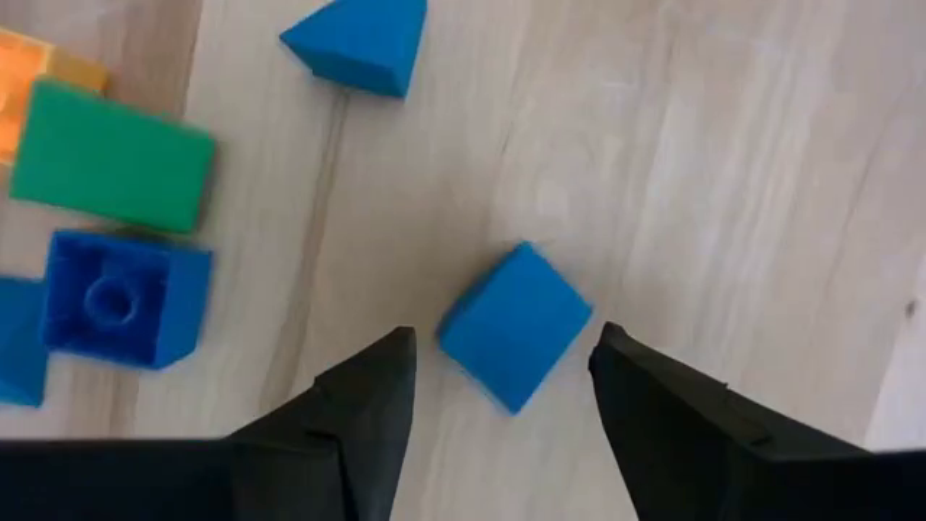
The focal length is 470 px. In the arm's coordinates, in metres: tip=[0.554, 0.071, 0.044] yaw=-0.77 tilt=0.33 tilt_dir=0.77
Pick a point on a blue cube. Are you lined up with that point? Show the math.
Blue cube: pixel (514, 326)
Where the gripper would land: (501, 327)
Error right in the picture: about 0.004 m
Error up in the picture: about 0.000 m
Picture right, in the arm's axes = (cos(yaw), sin(yaw)) = (cos(-0.77), sin(-0.77)) = (0.718, -0.696)
Picture up, in the arm's axes = (-sin(yaw), cos(yaw)) = (0.696, 0.718)
Move = error right * picture right + error up * picture up = 0.004 * (0.718, -0.696) + 0.000 * (0.696, 0.718) = (0.003, -0.003) m
Target = tip + move = (0.554, 0.071) + (0.003, -0.003) = (0.557, 0.068) m
Distance to move = sqrt(0.003^2 + (-0.003)^2) = 0.004 m
Lined up (within 0.02 m)? 0.004 < 0.02, so yes
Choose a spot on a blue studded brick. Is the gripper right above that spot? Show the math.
Blue studded brick: pixel (123, 295)
Where the gripper would land: (501, 327)
Error right in the picture: about -0.102 m
Error up in the picture: about 0.009 m
Picture right, in the arm's axes = (cos(yaw), sin(yaw)) = (cos(-0.77), sin(-0.77)) = (0.718, -0.696)
Picture up, in the arm's axes = (-sin(yaw), cos(yaw)) = (0.696, 0.718)
Move = error right * picture right + error up * picture up = -0.102 * (0.718, -0.696) + 0.009 * (0.696, 0.718) = (-0.067, 0.077) m
Target = tip + move = (0.554, 0.071) + (-0.067, 0.077) = (0.487, 0.148) m
Distance to move = sqrt((-0.067)^2 + 0.077^2) = 0.102 m
Lined up (within 0.02 m)? 0.102 >= 0.02, so no
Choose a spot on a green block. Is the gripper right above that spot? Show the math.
Green block: pixel (109, 157)
Where the gripper would land: (501, 327)
Error right in the picture: about -0.100 m
Error up in the picture: about 0.045 m
Picture right, in the arm's axes = (cos(yaw), sin(yaw)) = (cos(-0.77), sin(-0.77)) = (0.718, -0.696)
Picture up, in the arm's axes = (-sin(yaw), cos(yaw)) = (0.696, 0.718)
Move = error right * picture right + error up * picture up = -0.100 * (0.718, -0.696) + 0.045 * (0.696, 0.718) = (-0.040, 0.102) m
Target = tip + move = (0.554, 0.071) + (-0.040, 0.102) = (0.514, 0.173) m
Distance to move = sqrt((-0.040)^2 + 0.102^2) = 0.110 m
Lined up (within 0.02 m)? 0.110 >= 0.02, so no
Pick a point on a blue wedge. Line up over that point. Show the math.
Blue wedge: pixel (363, 45)
Where the gripper would land: (501, 327)
Error right in the picture: about -0.035 m
Error up in the picture: about 0.072 m
Picture right, in the arm's axes = (cos(yaw), sin(yaw)) = (cos(-0.77), sin(-0.77)) = (0.718, -0.696)
Picture up, in the arm's axes = (-sin(yaw), cos(yaw)) = (0.696, 0.718)
Move = error right * picture right + error up * picture up = -0.035 * (0.718, -0.696) + 0.072 * (0.696, 0.718) = (0.025, 0.076) m
Target = tip + move = (0.554, 0.071) + (0.025, 0.076) = (0.579, 0.147) m
Distance to move = sqrt(0.025^2 + 0.076^2) = 0.080 m
Lined up already (within 0.02 m)? 0.080 >= 0.02, so no
